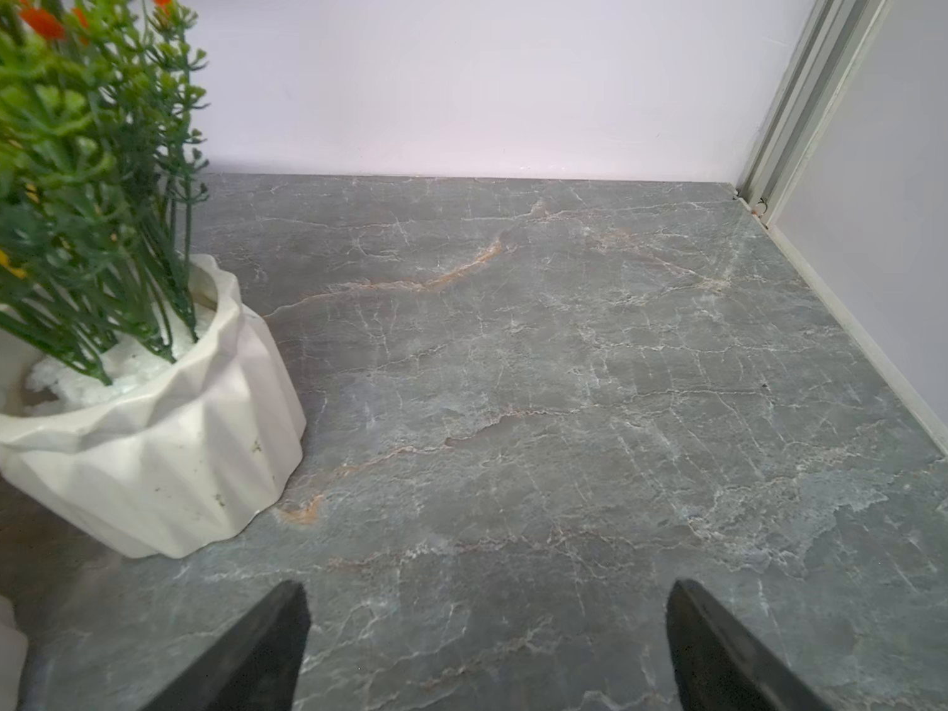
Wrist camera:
Question: Is the white pot at (x=159, y=468) located on the left relative to the gripper in this image? Answer yes or no.
Answer: Yes.

Question: Approach-axis distance from fingertips to the white pot at (x=159, y=468), please. Use a full sentence.
Answer: For the fingertips to be even with the white pot at (x=159, y=468), the arm must advance 0.044 m.

